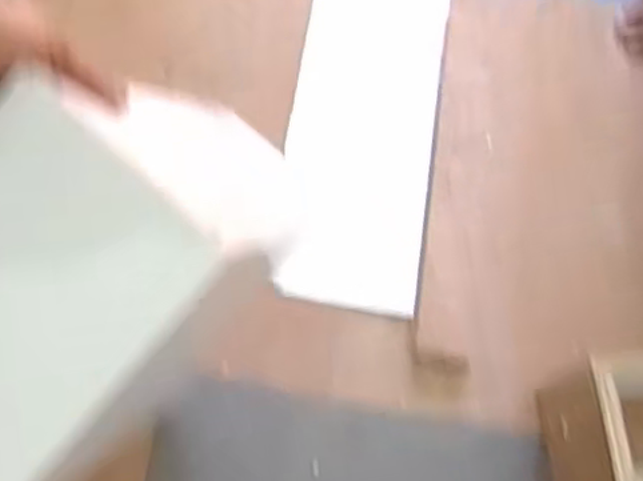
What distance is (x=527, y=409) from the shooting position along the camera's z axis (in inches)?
36.09

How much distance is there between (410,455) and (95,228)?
0.616 metres

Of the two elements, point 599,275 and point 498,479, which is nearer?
point 498,479

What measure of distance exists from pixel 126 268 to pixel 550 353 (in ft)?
2.208

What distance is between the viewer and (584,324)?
0.986 metres

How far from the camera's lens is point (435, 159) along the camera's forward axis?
3.331 ft

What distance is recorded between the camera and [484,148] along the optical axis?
1.036 meters

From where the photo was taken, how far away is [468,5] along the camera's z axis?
1055 millimetres

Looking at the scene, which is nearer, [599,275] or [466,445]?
[466,445]

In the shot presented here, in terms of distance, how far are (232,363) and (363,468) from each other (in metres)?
0.184

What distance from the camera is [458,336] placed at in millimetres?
946

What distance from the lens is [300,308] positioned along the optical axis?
95.3 centimetres

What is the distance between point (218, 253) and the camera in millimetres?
396

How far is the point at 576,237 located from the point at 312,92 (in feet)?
1.199

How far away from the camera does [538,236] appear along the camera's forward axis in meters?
1.020

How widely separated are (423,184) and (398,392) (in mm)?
250

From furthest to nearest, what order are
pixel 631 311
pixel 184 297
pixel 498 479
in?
pixel 631 311
pixel 498 479
pixel 184 297

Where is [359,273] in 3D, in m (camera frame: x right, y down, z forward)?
(0.043, 0.038, 0.966)

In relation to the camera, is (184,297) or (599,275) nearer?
(184,297)

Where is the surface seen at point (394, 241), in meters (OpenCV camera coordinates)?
(0.084, 0.001, 0.979)

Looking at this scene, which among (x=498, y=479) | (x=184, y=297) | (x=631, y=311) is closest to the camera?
(x=184, y=297)

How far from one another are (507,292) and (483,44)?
0.313m

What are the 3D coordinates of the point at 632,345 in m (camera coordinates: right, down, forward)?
(0.352, 0.119, 0.986)
